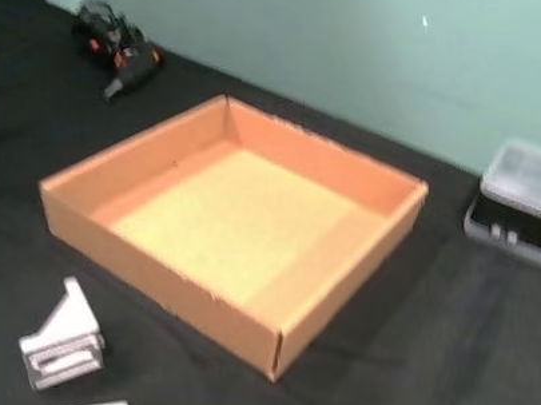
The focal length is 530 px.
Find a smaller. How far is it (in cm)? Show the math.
Pixel: (64, 352)
Edges: (21, 346), (95, 319)
Size in the image = √((95 - 21)² + (346 - 319)²) = 79 px
Real size ≈ 3.8 cm
Distance from the camera = focal length × real size / size in the image = 530 × 3.8 / 79 = 25.5 cm
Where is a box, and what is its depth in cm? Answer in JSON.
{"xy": [243, 219], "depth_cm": 40.9}
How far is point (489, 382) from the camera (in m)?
0.316
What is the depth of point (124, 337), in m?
0.315
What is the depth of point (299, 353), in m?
0.319
